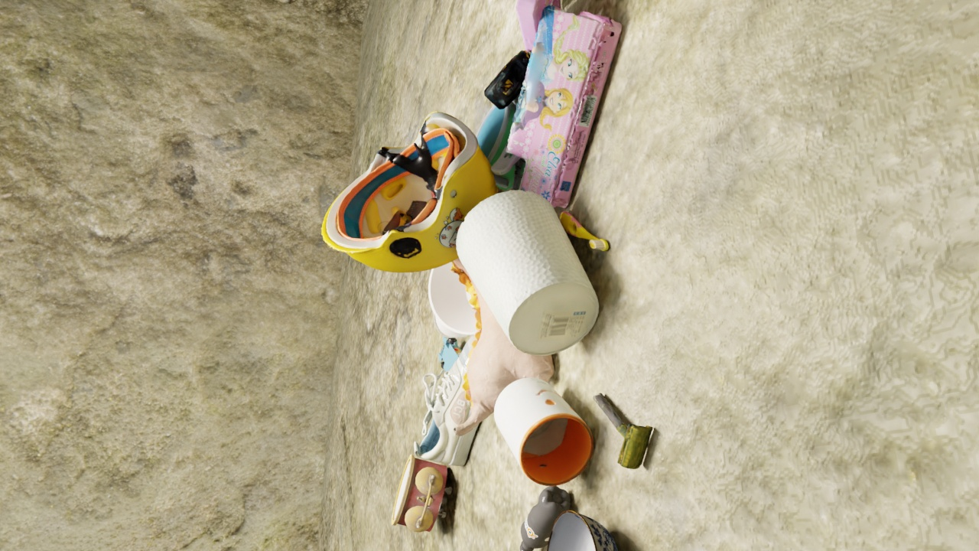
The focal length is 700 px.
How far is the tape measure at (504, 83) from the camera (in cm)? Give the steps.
Endpoints: (529, 52), (489, 100)
Real size ≈ 8.4 cm
Apparent size = √((529 − 489)² + (100 − 52)²) = 62 px
Distance = focal length × real size / apparent size = 700 × 8.4 / 62 = 94.8 cm
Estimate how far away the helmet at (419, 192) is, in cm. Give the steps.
Endpoints: (473, 132), (357, 261)
Real size ≈ 23.3 cm
Apparent size = √((473 − 357)² + (261 − 132)²) = 173 px
Distance = focal length × real size / apparent size = 700 × 23.3 / 173 = 94.3 cm
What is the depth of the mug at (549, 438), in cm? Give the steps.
Endpoints: (514, 381), (572, 479)
Real size ≈ 12.6 cm
Apparent size = √((572 − 514)² + (479 − 381)²) = 114 px
Distance = focal length × real size / apparent size = 700 × 12.6 / 114 = 77.4 cm
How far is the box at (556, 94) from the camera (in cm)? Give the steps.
Endpoints: (584, 12), (531, 192)
Real size ≈ 22.7 cm
Apparent size = √((584 − 531)² + (192 − 12)²) = 188 px
Distance = focal length × real size / apparent size = 700 × 22.7 / 188 = 84.5 cm
